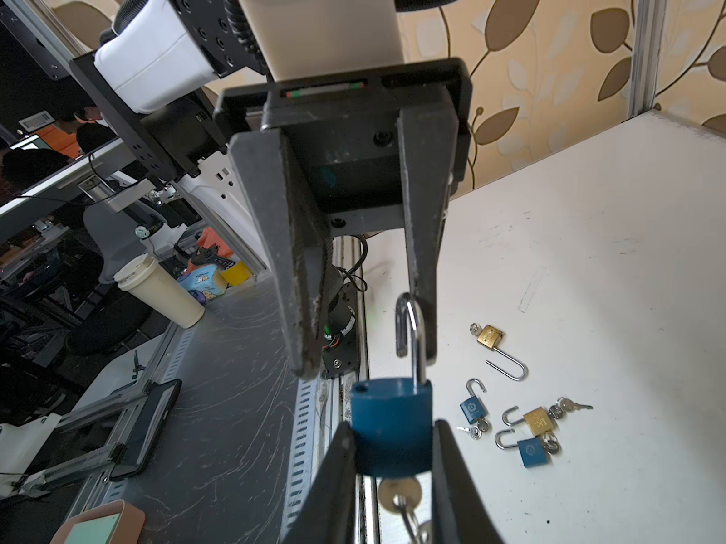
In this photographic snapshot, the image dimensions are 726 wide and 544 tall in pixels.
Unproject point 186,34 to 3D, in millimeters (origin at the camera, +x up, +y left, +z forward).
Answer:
(153, 120, 220)

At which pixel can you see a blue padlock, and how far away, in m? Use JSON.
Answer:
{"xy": [390, 424], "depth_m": 0.087}

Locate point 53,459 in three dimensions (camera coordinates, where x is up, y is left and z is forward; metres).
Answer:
(-0.374, 0.657, 0.740)

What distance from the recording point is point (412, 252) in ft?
0.326

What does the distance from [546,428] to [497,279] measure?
234mm

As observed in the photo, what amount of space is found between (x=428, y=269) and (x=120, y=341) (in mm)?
1738

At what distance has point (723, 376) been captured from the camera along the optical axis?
0.931ft

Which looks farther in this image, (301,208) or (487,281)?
(487,281)

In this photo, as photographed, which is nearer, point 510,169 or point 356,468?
point 356,468

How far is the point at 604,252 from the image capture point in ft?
1.434

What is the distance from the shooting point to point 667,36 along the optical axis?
1.759 ft

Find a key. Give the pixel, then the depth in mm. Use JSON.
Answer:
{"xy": [399, 492], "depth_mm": 93}

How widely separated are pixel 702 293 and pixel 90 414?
3.761ft

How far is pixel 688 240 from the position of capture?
15.29 inches

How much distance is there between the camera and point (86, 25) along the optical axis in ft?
1.885

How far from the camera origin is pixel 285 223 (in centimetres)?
10.5

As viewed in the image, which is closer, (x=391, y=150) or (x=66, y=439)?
(x=391, y=150)

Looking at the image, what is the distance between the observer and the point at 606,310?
382 mm

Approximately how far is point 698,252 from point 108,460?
101.7cm
